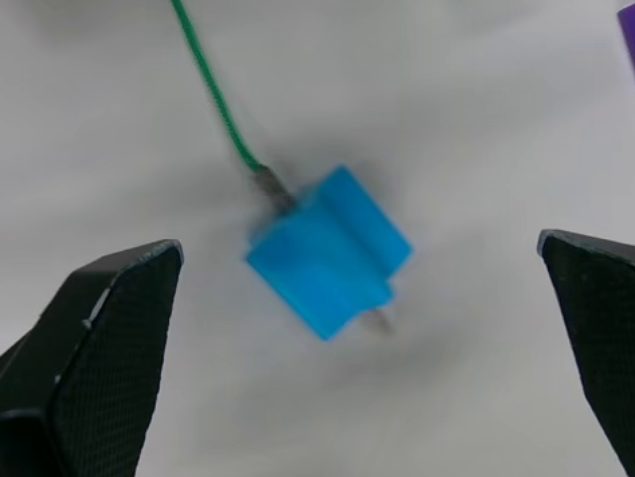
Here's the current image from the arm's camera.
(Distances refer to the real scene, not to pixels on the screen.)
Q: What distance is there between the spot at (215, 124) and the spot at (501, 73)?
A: Just about 92 millimeters.
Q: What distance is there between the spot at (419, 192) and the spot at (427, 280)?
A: Just about 25 millimeters.
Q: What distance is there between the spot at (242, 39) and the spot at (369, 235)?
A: Just about 63 millimeters.
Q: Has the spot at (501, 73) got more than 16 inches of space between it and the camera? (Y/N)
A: N
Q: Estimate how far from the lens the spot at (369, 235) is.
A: Roughly 142 millimeters.
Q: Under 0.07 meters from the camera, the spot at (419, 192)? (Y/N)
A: N
